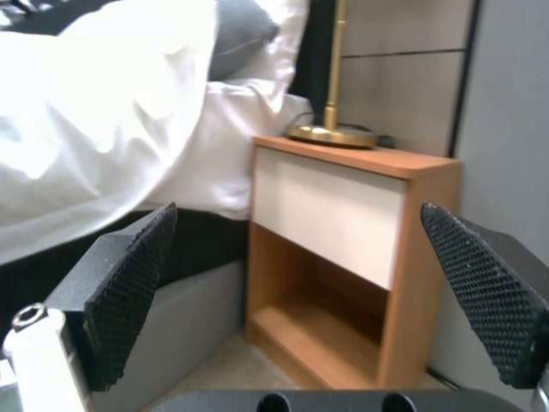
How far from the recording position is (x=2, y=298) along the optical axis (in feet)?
1.376

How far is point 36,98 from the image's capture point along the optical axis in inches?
14.82

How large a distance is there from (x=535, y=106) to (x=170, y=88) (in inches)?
30.86

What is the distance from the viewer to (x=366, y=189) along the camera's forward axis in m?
0.515

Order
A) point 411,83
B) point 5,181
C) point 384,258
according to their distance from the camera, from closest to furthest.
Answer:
point 5,181, point 384,258, point 411,83

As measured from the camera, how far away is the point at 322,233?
59.7cm

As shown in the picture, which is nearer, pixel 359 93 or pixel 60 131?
pixel 60 131

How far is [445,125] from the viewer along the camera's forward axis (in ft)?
2.339

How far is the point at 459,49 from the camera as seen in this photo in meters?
0.671

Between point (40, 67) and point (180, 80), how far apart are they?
0.627 ft

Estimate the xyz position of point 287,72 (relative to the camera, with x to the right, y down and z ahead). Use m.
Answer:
(0.037, -0.290, 0.802)

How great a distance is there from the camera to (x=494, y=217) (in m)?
0.693

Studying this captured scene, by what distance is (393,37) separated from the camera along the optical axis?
740mm

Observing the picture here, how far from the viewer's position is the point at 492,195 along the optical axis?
0.688 m

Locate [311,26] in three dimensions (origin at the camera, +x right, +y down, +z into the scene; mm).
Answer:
(113, -420, 856)

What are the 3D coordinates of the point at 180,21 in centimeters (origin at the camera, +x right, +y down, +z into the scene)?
(-16.7, -24.5, 48.5)

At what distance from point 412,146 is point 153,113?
2.149 feet

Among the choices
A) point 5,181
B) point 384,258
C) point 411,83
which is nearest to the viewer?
point 5,181

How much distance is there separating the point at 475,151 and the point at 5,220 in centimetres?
93.5

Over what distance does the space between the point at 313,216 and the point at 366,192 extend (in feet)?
0.422

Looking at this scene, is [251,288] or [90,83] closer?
[90,83]

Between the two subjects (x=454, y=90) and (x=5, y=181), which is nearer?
(x=5, y=181)
